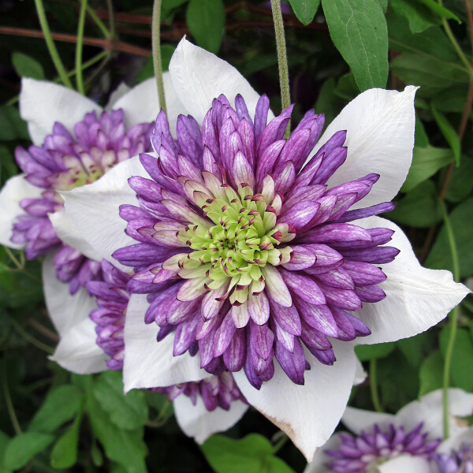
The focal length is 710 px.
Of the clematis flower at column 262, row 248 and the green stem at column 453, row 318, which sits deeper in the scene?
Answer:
The green stem.
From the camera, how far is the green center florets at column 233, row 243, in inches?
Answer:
Roughly 5.9 in.
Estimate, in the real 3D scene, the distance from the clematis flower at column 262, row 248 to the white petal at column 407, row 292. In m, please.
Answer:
Roughly 0.031 m.
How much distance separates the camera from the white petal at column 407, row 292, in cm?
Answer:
Roughly 14.5 cm.
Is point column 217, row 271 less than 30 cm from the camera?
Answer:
Yes.
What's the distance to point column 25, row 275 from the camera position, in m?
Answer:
Roughly 0.232 m.
